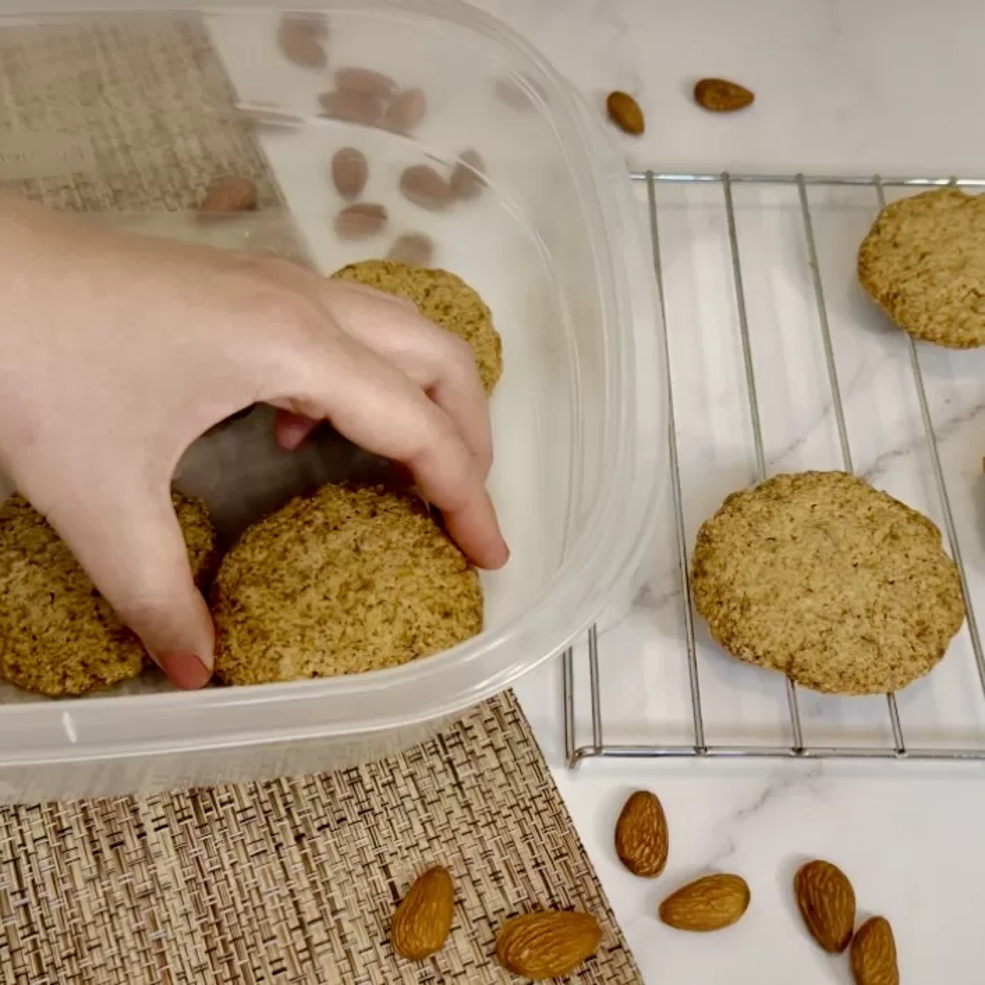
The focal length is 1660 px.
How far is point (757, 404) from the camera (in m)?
0.455
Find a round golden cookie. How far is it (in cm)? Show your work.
Position in the image: (828, 584)
Endpoints: (697, 542), (959, 626)
Span in pixels = sqrt((959 - 697)**2 + (626 - 542)**2) = 275 px
True span ~ 6.6 cm
Depth = focal length * true span / span in pixels = 1660 * 6.6 / 275 = 39.8 cm
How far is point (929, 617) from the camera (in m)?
0.400
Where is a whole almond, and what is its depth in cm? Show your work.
Position in the image: (826, 904)
Endpoints: (814, 860), (839, 953)
Span in pixels = sqrt((839 - 814)**2 + (953 - 860)**2) = 96 px
True span ~ 2.2 cm
Depth = focal length * true span / span in pixels = 1660 * 2.2 / 96 = 38.0 cm
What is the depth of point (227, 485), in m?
0.436
